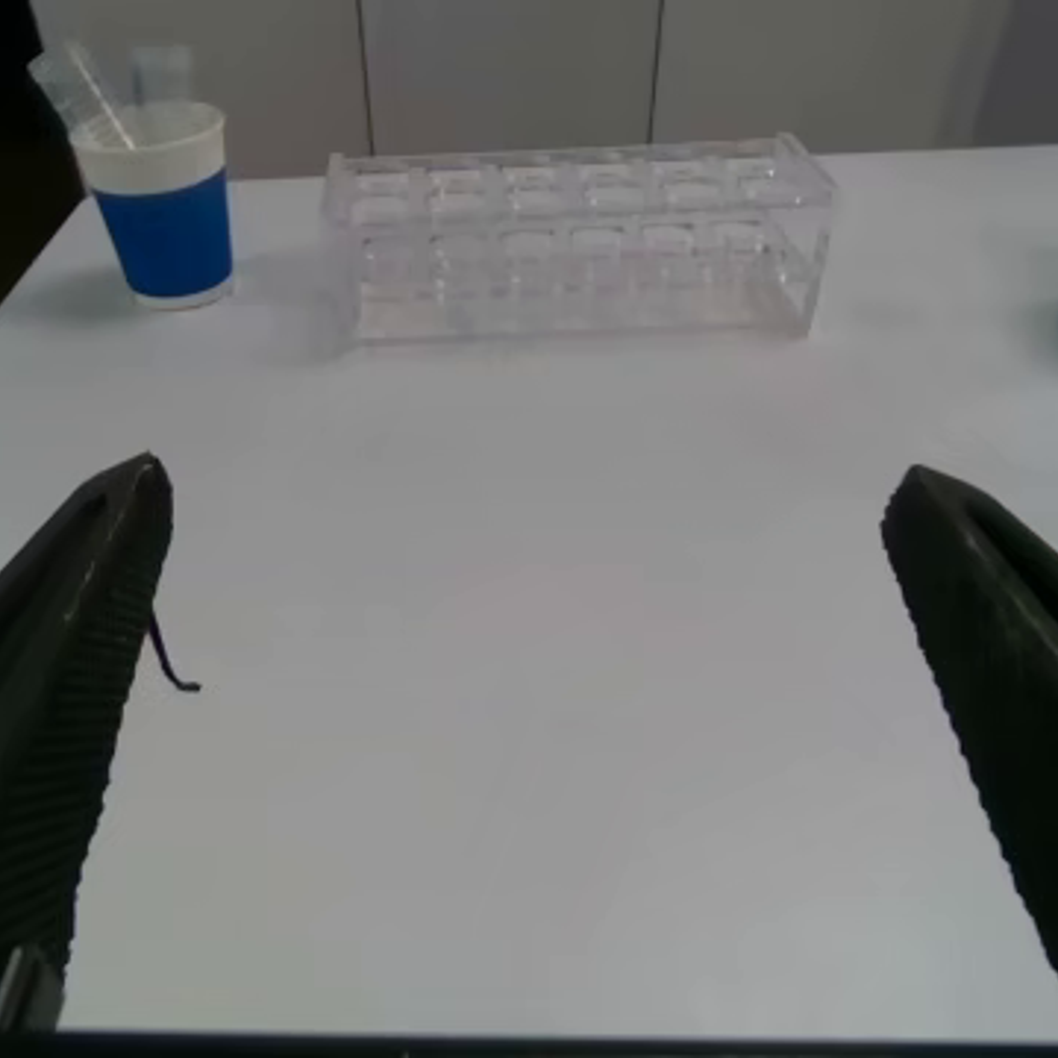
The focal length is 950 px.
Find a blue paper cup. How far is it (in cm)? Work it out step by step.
Location: (157, 180)
Opposite edges: (146, 107), (159, 306)
Size in pixels = sqrt((159 - 146)^2 + (306 - 107)^2) = 199 px
Actual size: about 10.4 cm
Depth = focal length * actual size / size in pixels = 950 * 10.4 / 199 = 49.6 cm
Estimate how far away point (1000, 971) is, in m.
0.239
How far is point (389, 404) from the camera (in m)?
0.443
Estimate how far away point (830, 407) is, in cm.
42.5
